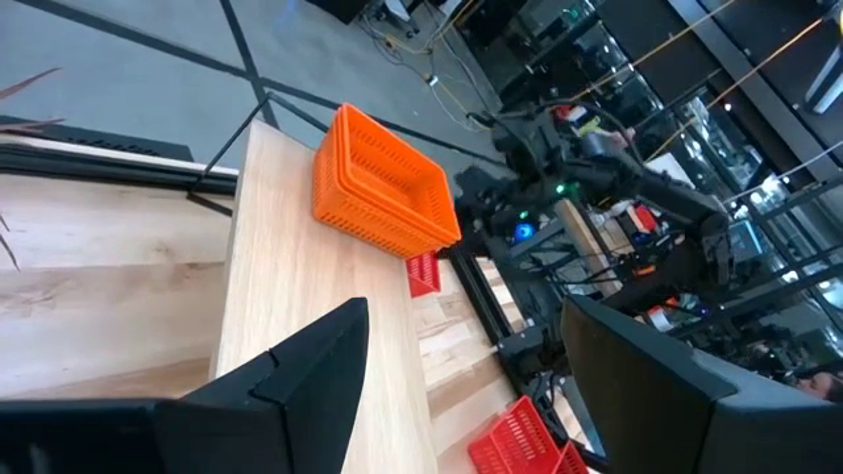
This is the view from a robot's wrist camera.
**Question:** Which way to the orange basket near (382, 195) from the tool tip, left or right?
**Answer:** Left.

**Question:** Please tell me the depth of the orange basket near (382, 195) as seen from the camera. No need to be exact.
**Answer:** About 39 centimeters.

